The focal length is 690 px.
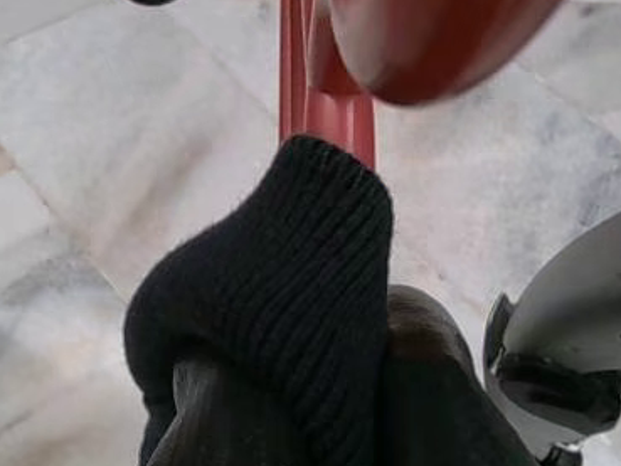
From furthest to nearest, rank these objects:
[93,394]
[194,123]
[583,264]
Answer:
[194,123]
[93,394]
[583,264]

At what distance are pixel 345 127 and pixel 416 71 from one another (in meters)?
0.024

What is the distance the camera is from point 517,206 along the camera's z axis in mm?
903

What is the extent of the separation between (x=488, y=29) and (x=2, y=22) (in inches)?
44.22

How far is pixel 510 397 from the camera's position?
0.454 meters

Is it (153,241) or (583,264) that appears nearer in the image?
(583,264)

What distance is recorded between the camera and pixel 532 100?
976mm

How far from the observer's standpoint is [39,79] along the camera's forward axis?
3.264 feet

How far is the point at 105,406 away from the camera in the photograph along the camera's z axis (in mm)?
799

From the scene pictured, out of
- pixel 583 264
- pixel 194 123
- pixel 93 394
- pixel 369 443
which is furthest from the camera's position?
pixel 194 123

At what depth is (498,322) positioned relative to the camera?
503 millimetres

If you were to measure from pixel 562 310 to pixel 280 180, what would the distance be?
1.102 ft

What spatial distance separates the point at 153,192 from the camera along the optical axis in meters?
0.916

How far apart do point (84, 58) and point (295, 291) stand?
3.391ft

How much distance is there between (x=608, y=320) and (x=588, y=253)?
0.122 ft

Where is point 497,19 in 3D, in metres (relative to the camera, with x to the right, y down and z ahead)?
(0.020, -0.022, 0.075)

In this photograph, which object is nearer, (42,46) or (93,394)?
(93,394)

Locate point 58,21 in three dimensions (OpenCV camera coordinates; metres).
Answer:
(-0.385, -0.321, 1.039)

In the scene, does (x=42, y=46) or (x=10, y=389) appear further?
(x=42, y=46)

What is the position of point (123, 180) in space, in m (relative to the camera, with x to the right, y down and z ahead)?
(-0.257, -0.069, 0.924)

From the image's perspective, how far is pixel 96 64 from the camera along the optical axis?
1.004 meters

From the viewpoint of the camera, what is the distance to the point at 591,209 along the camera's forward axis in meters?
0.900
